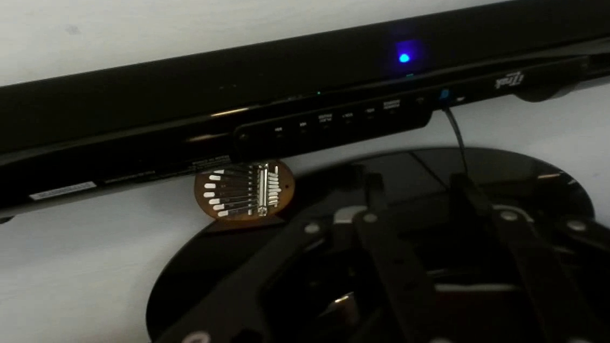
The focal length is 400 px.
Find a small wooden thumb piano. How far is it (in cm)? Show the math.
Position in the image: (245, 192)
Edge pixels: (195, 198), (295, 187)
Apparent size = sqrt((295 - 195)^2 + (198 - 187)^2) = 101 px
Physical size ≈ 7.0 cm
Distance = focal length * physical size / apparent size = 400 * 7.0 / 101 = 27.7 cm
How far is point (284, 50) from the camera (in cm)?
22.8
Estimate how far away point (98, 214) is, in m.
0.29
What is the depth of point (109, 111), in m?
0.20
